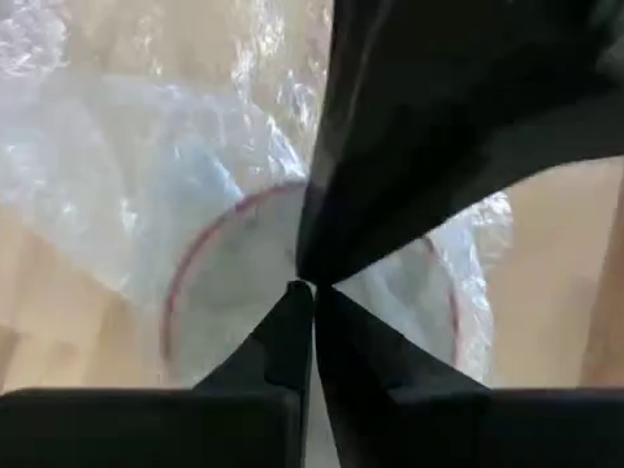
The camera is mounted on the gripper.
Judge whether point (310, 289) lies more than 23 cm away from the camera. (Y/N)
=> N.
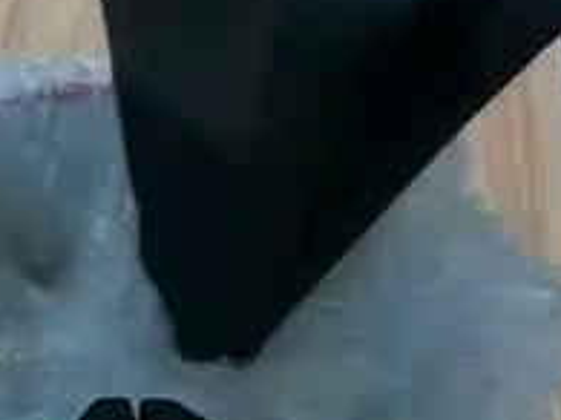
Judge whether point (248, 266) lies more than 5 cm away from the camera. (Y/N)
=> Y.
